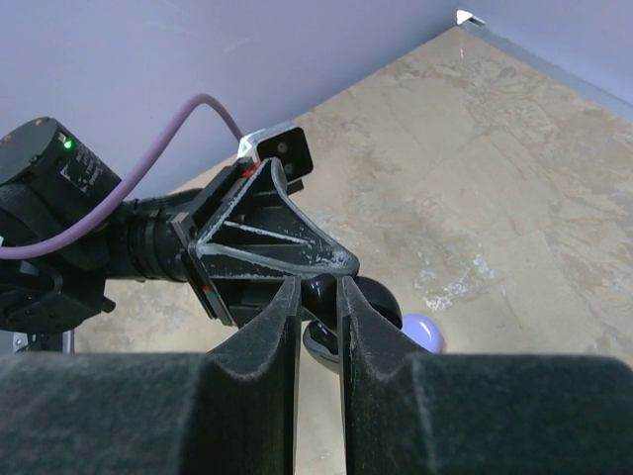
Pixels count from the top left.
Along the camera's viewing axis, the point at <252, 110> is 62 cm out.
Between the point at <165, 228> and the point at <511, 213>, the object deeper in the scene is the point at <511, 213>.
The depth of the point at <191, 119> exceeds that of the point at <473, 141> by 12 cm.
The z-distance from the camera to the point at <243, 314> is 22 cm.
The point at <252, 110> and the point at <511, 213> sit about 42 cm from each other.
